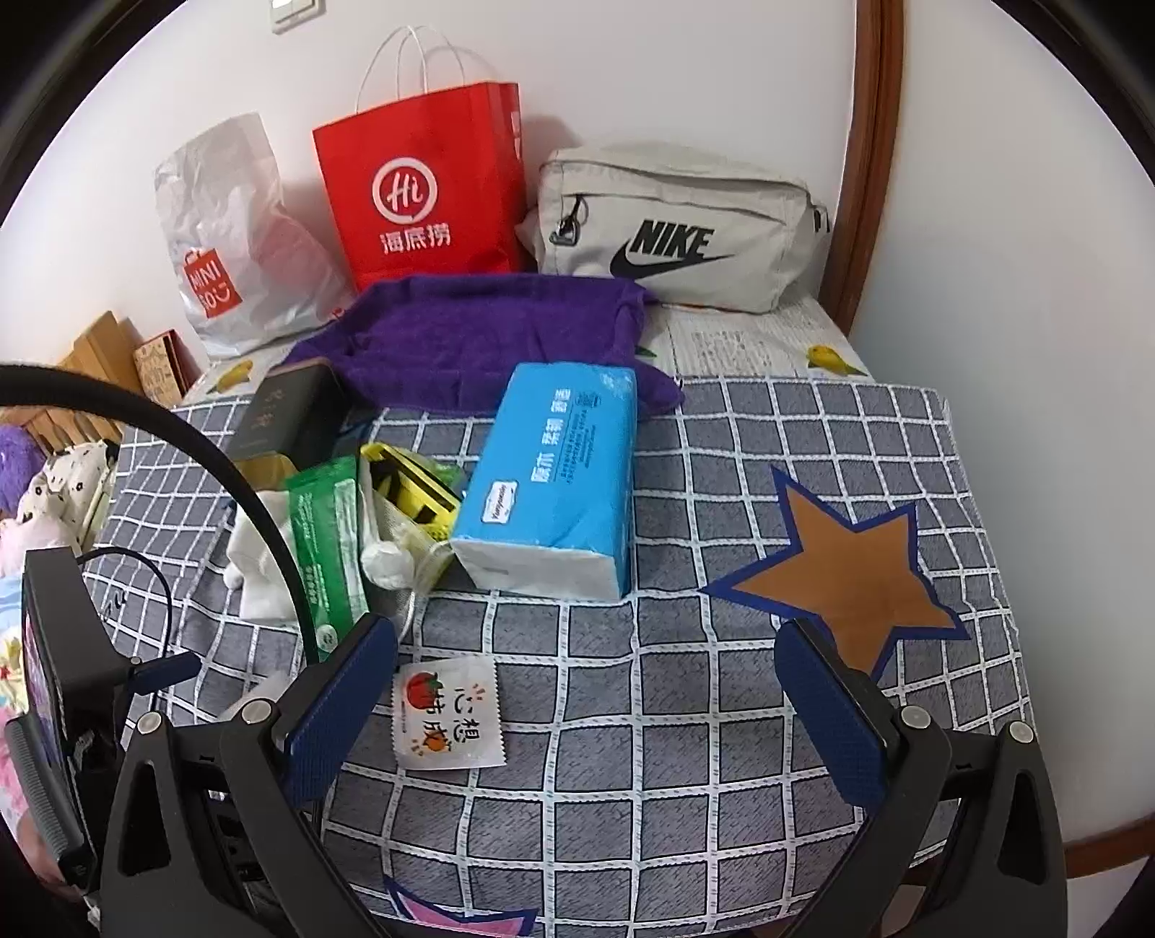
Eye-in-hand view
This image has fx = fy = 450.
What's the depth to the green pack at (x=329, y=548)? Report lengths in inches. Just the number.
8.9
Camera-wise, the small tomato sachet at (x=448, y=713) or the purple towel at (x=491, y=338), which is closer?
small tomato sachet
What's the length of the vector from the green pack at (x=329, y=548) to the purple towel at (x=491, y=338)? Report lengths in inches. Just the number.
11.3
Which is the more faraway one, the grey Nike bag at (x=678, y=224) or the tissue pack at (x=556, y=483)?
grey Nike bag
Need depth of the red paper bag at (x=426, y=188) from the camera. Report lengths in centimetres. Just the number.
39.5
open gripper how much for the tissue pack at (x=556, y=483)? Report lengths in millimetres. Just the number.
91
